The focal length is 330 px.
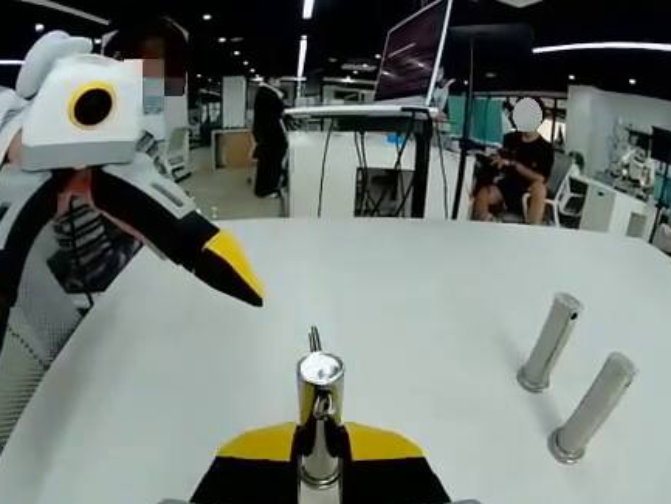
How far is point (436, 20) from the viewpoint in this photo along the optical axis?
1.583ft

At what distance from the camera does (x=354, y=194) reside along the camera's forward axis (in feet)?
6.348

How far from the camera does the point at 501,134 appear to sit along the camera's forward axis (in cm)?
150.3

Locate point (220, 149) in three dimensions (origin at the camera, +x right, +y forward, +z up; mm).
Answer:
(-1758, 4751, 1639)

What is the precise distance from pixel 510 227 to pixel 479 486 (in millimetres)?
509

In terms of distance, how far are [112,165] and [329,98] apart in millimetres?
5249

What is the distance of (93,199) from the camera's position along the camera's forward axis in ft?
0.569

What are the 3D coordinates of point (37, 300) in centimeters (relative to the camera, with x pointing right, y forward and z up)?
(-24.0, 18.2, -3.3)

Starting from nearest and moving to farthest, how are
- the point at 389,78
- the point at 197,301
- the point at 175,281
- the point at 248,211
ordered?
the point at 197,301, the point at 175,281, the point at 389,78, the point at 248,211

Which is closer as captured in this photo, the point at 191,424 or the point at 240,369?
the point at 191,424

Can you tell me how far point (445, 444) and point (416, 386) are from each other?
45 millimetres

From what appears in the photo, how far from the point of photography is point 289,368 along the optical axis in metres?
0.194

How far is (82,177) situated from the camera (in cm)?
17.0

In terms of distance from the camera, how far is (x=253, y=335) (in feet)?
0.726

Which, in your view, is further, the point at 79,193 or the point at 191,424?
the point at 79,193

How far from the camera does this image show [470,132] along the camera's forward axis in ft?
5.228

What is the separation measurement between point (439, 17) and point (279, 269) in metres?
0.541

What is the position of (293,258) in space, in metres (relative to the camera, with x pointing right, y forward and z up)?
(-0.044, 0.348, -0.006)

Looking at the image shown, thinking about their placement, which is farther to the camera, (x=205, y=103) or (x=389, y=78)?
(x=205, y=103)

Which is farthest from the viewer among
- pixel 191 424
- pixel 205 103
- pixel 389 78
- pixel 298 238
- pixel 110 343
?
pixel 205 103

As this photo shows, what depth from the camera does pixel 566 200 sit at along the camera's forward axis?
264.5 cm

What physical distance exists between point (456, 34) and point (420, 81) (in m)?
1.472

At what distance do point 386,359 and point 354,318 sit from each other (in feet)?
0.165
